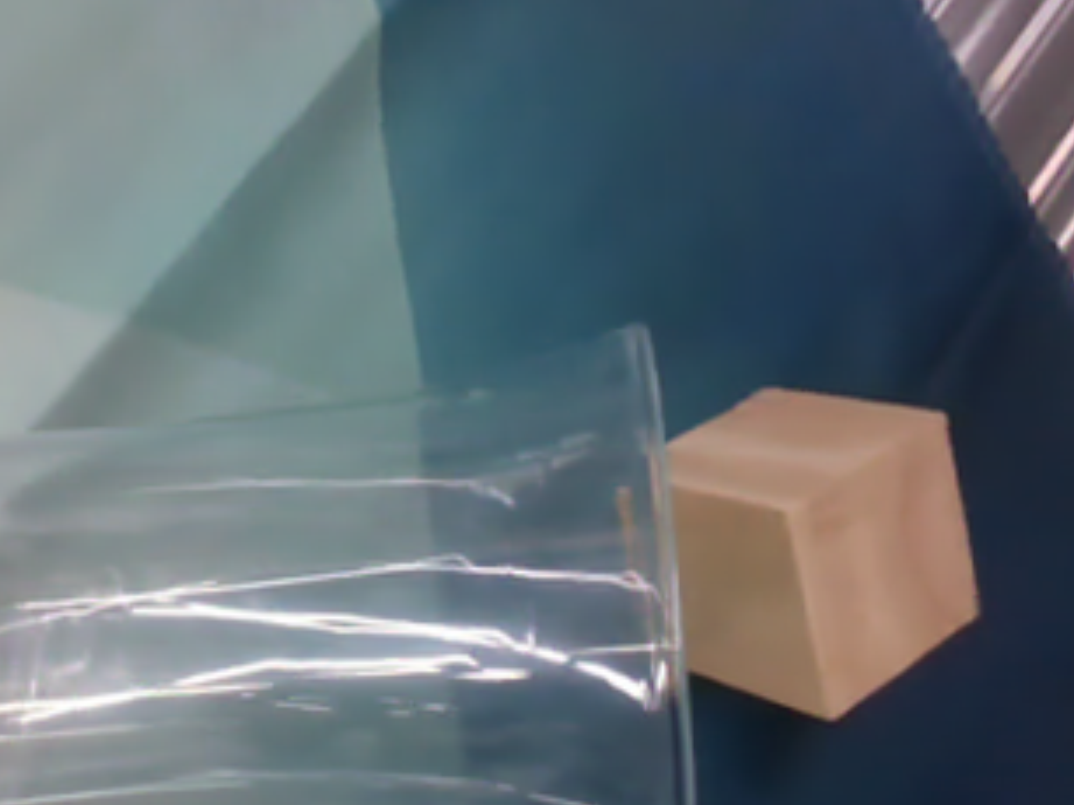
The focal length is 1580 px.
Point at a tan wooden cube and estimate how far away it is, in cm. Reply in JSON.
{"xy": [813, 477], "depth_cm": 38.1}
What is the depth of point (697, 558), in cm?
40.2
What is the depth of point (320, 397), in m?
0.358
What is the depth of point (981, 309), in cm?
49.4
